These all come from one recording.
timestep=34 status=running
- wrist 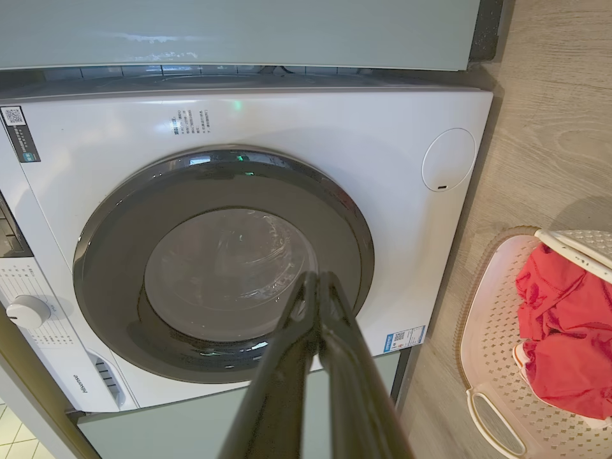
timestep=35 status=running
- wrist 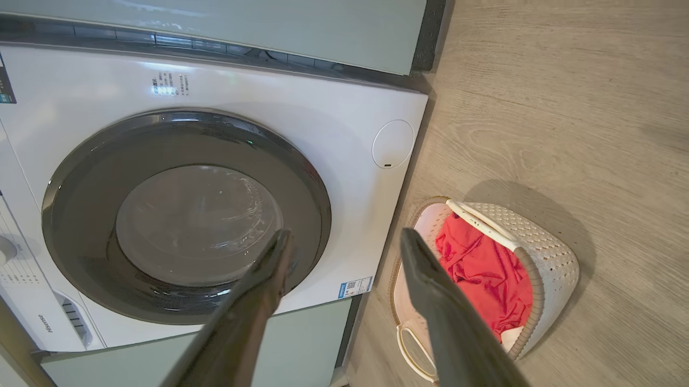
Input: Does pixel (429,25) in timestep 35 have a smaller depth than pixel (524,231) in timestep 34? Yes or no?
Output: No
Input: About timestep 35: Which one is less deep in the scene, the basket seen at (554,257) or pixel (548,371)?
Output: The basket seen at (554,257)
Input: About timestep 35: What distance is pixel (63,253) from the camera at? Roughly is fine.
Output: 16 inches
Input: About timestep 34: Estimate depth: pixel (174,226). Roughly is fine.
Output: 18 inches
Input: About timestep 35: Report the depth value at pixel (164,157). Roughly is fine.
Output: 16 inches
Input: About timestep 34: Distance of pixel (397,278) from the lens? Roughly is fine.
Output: 26 inches
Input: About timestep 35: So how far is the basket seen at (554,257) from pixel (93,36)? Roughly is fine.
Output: 26 inches
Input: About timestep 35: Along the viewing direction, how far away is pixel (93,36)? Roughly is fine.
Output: 14 inches
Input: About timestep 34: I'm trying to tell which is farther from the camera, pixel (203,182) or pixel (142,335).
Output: Pixel (142,335)
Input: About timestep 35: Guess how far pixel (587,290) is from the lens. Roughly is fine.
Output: 14 inches
